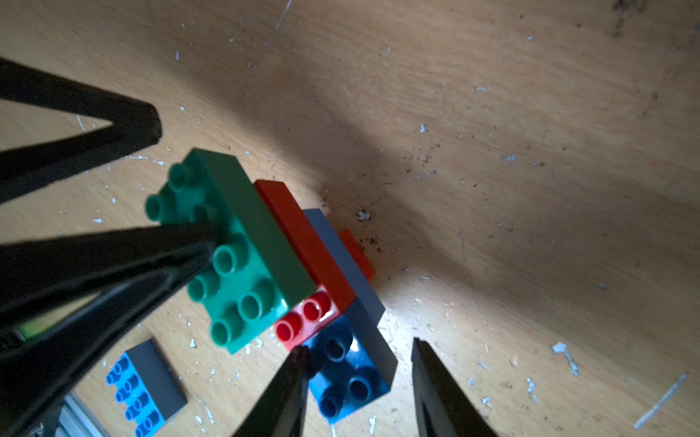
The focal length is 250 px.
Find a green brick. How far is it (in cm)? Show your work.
Location: (256, 281)
Endpoints: (172, 165), (271, 324)
Size in the image = √((271 − 172)² + (324 − 165)²) = 187 px
Real size ≈ 6.2 cm
Depth = focal length × real size / size in the image = 250 × 6.2 / 187 = 8.3 cm
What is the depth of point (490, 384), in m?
0.130
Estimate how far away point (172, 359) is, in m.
0.212
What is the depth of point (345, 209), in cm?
15.1
